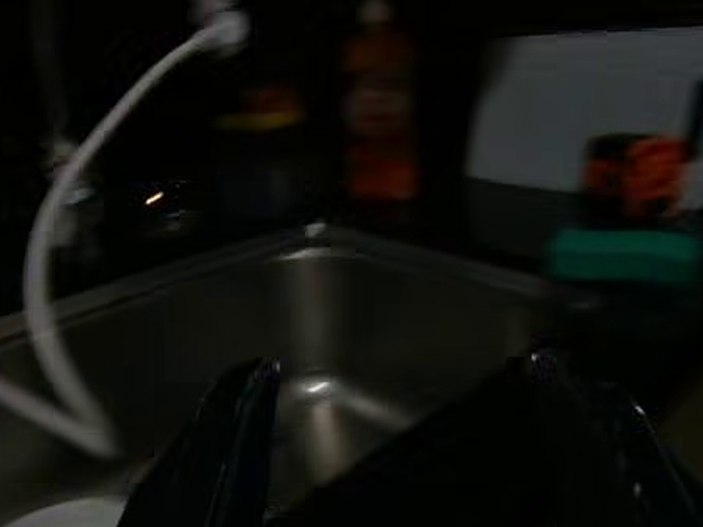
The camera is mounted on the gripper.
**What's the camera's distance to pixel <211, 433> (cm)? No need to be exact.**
Around 9 cm

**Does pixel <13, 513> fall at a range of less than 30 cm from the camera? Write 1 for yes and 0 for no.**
0

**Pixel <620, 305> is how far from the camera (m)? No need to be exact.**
Around 0.49 m

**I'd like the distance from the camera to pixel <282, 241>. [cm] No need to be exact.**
Around 76 cm

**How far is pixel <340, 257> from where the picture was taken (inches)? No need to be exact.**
Around 29 in

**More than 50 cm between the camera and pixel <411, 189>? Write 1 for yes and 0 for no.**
1

